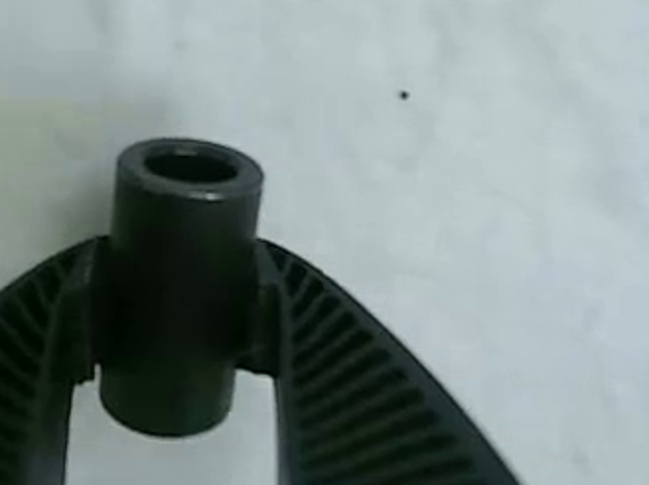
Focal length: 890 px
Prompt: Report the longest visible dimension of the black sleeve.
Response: 1.6 inches

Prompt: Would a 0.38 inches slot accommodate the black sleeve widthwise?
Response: No

